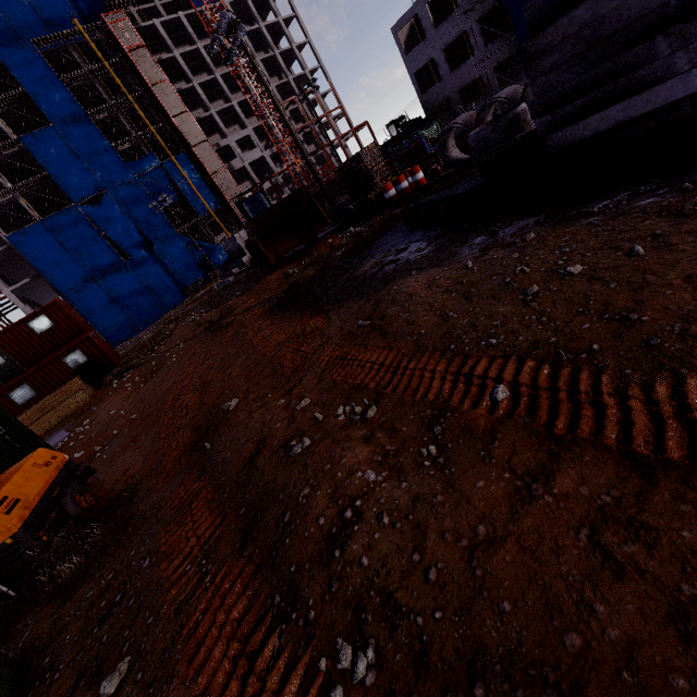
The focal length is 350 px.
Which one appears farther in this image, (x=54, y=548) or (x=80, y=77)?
(x=80, y=77)

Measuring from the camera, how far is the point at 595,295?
3502 mm

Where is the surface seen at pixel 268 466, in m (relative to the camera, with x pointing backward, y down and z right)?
(-3.66, 1.24, -0.84)

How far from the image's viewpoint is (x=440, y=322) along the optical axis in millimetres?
4500

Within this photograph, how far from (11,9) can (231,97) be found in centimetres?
2526

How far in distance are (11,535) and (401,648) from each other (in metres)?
4.89

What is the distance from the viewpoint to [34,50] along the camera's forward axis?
39719 mm

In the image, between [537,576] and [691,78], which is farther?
[691,78]

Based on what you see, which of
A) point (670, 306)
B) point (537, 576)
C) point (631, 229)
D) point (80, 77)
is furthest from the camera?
point (80, 77)

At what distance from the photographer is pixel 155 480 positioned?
5484 millimetres

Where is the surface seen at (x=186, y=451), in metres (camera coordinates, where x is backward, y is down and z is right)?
(-5.78, 1.71, -2.68)

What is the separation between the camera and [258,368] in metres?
7.26

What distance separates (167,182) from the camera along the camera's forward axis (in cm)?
4828

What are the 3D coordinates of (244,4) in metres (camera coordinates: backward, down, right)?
(-56.22, -55.43, -16.78)

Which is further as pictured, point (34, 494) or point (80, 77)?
point (80, 77)

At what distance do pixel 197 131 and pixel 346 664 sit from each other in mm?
60539

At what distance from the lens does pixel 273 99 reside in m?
19.4

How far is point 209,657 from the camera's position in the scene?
238 centimetres

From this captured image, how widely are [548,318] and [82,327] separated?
26057 millimetres

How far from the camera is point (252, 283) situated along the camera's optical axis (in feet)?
66.5

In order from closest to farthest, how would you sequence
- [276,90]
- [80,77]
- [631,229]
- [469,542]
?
[469,542]
[631,229]
[80,77]
[276,90]

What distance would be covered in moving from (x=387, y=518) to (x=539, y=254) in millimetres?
4032

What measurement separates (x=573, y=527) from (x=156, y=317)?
168ft
